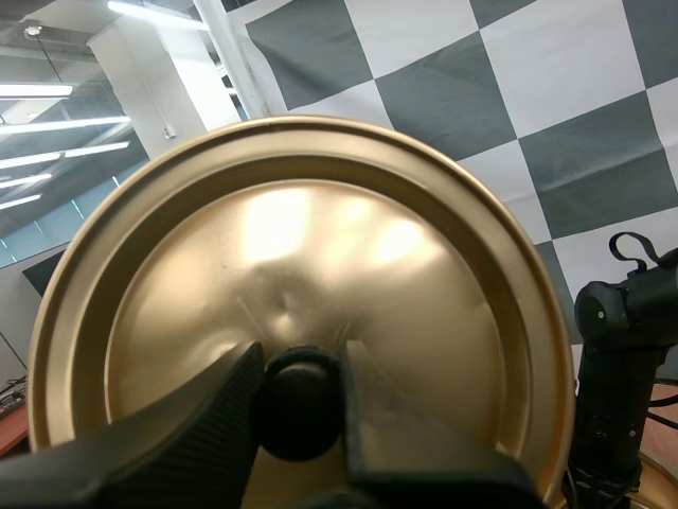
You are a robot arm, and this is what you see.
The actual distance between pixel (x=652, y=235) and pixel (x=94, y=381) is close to 64.0 centimetres.
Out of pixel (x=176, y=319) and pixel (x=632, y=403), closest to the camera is pixel (x=176, y=319).
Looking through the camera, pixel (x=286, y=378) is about 11.2 centimetres away.
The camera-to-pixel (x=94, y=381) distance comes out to 14.3 centimetres.
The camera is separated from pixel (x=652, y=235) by 54.3 centimetres.
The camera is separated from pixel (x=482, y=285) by 14.5 centimetres.
